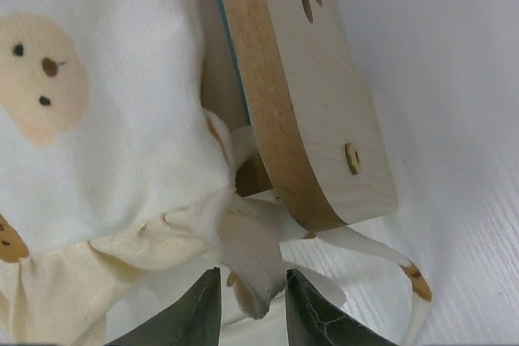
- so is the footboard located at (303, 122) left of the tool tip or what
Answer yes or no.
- no
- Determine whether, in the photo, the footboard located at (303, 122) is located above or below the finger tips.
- above
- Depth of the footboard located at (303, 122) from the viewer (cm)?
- 10 cm
